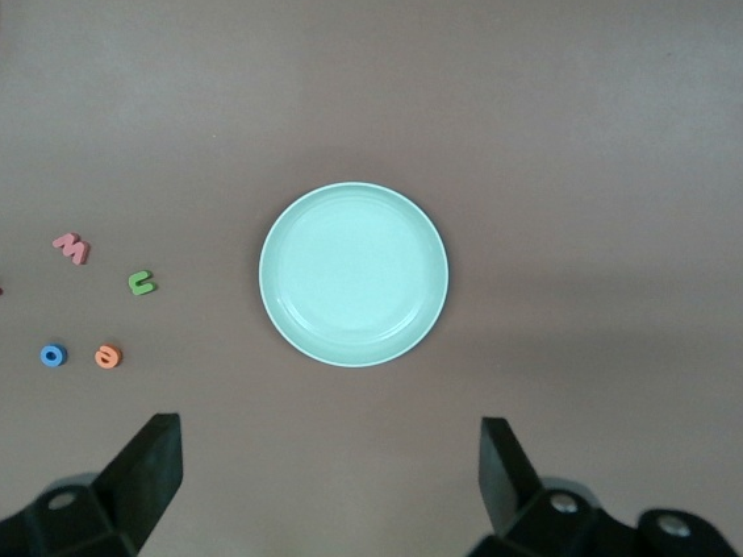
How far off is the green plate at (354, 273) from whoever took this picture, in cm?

It's 55.6cm away.

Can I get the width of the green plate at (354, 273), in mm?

Somewhere near 201mm.

